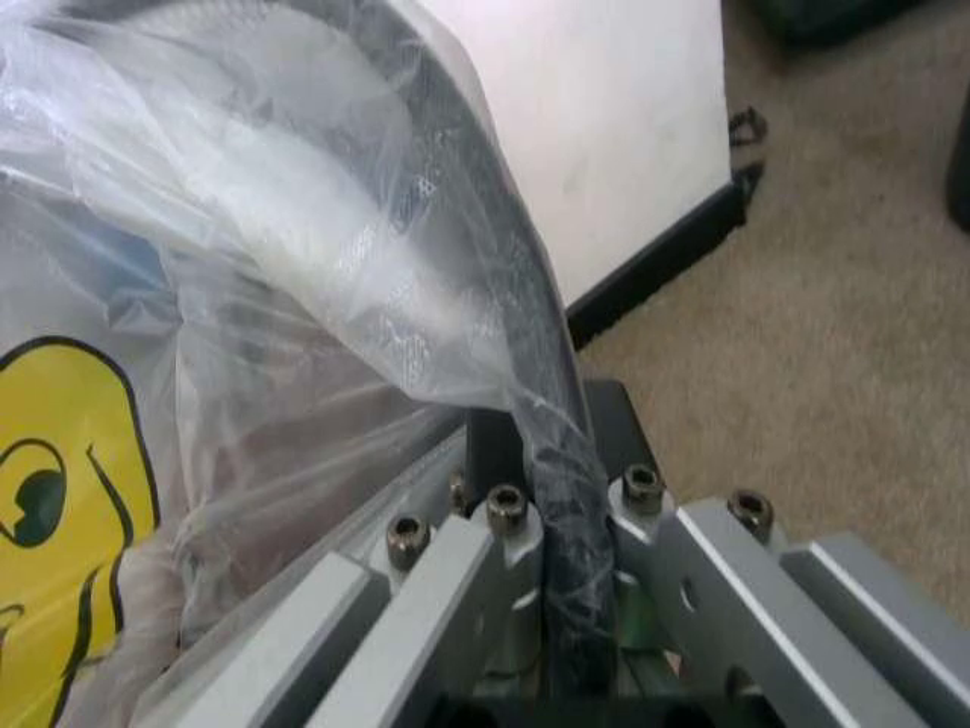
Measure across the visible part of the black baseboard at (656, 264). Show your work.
True span ~ 4.6 cm
Endpoints: (644, 249), (668, 280)
Span in the image = sqrt((668 - 644)**2 + (280 - 249)**2) = 39 px
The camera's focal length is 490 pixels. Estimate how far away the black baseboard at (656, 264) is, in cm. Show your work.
Distance from the camera = focal length * true span / span in the image = 490 * 4.6 / 39 = 57.8 cm
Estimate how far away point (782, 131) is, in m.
0.622
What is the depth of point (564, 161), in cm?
47.3
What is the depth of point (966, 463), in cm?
36.3
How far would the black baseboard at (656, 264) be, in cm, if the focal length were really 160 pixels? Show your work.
Distance from the camera = focal length * true span / span in the image = 160 * 4.6 / 39 = 18.9 cm
